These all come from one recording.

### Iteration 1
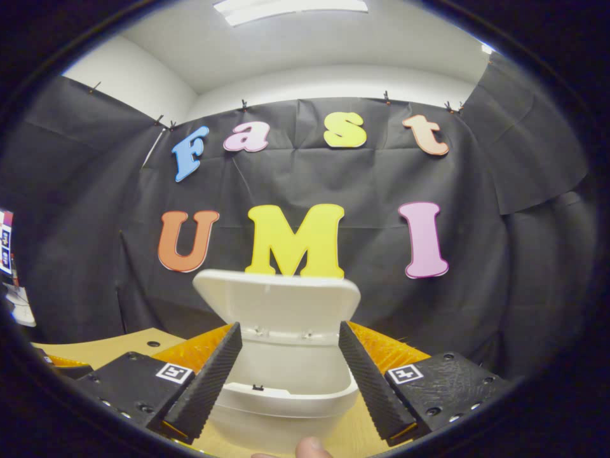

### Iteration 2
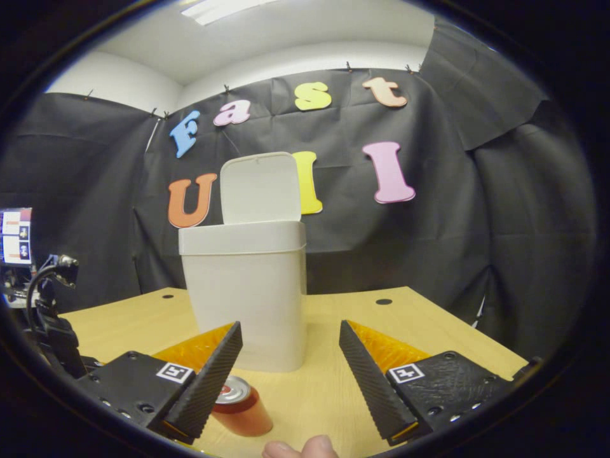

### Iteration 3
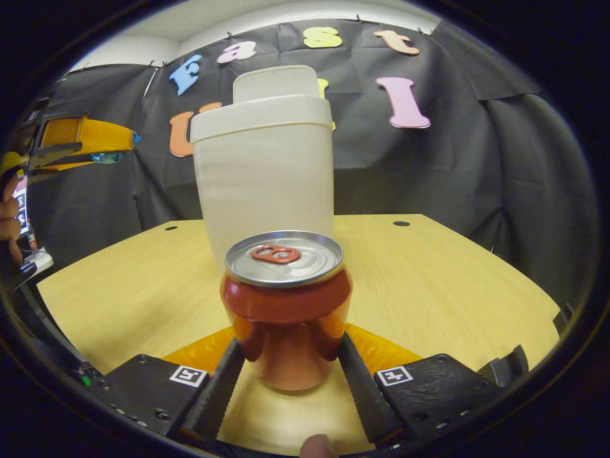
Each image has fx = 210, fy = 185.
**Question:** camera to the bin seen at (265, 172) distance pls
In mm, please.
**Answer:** 247 millimeters

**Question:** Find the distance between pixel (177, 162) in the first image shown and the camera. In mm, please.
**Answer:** 905 millimeters

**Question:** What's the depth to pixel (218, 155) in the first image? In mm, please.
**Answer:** 873 millimeters

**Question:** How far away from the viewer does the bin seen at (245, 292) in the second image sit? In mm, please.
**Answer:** 277 millimeters

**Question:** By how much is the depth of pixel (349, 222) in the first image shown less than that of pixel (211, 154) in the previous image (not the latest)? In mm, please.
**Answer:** 231 millimeters

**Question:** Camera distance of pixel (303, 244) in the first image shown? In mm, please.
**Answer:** 711 millimeters

